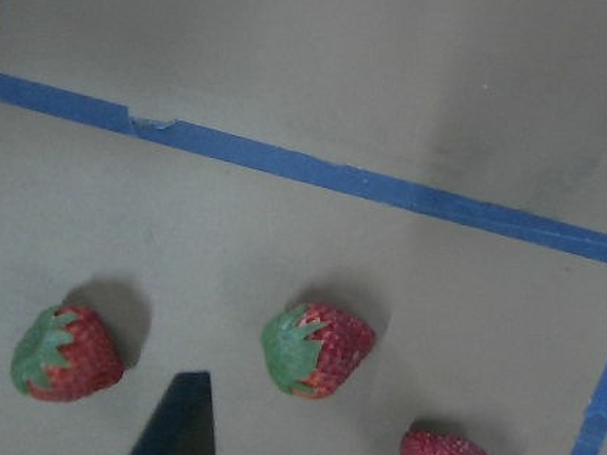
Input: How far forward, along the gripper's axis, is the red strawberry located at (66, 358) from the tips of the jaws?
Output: 5.2cm
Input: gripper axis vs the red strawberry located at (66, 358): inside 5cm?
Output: no
